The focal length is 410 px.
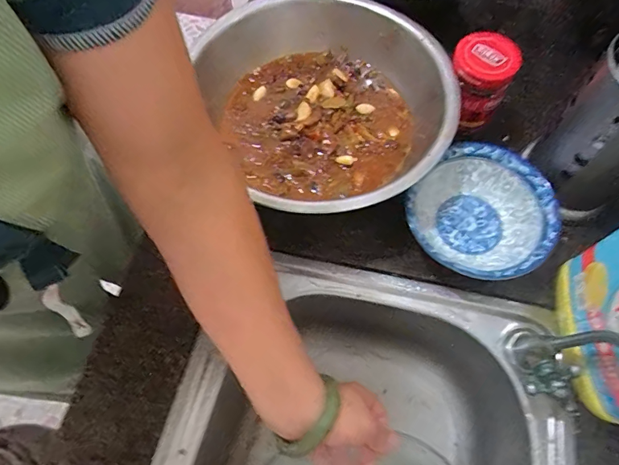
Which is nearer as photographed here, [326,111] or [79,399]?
[79,399]

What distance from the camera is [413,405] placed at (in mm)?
503

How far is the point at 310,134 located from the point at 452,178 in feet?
0.547

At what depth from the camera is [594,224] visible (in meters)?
0.412

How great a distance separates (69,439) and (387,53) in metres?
0.512

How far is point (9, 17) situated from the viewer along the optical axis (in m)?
0.155

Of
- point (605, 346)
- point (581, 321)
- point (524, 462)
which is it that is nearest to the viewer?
point (605, 346)

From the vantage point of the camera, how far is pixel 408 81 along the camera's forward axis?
0.472 meters

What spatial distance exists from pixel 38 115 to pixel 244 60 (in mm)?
355

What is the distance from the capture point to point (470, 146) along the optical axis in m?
0.425

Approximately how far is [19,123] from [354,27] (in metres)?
0.410

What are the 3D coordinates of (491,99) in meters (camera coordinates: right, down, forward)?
(0.200, -0.146, 0.433)

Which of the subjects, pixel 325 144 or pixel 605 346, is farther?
pixel 325 144

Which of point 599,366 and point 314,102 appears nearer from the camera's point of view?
point 599,366

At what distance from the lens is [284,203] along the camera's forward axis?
14.57 inches

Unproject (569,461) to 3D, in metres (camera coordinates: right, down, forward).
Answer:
(0.228, 0.201, 0.343)

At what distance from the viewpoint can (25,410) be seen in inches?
42.36

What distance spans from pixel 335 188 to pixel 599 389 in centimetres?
29.7

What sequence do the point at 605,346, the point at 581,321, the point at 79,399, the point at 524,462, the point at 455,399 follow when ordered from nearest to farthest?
the point at 605,346, the point at 581,321, the point at 79,399, the point at 524,462, the point at 455,399

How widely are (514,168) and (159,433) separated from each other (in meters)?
0.435

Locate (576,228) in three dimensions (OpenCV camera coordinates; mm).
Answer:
(291, -4, 423)

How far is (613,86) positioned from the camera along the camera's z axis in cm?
31.5

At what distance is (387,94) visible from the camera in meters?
0.487
